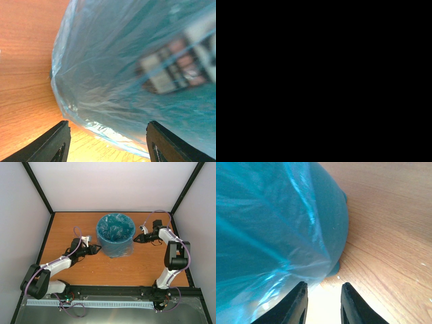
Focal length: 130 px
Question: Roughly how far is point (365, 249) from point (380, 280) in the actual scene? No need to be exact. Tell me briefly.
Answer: That's roughly 5 cm.

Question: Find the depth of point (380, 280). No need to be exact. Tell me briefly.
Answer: Roughly 17 cm from the viewpoint.

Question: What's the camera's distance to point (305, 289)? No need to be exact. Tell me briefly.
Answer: Close to 8 cm.

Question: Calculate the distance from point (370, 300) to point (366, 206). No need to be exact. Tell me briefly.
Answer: The distance is about 13 cm.

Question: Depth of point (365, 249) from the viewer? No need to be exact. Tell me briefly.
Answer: About 19 cm.

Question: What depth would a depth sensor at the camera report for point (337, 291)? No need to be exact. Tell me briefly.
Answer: It's roughly 21 cm from the lens.

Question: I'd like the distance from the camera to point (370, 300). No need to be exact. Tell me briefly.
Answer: Roughly 17 cm.

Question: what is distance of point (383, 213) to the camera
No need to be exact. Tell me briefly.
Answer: Roughly 18 cm.

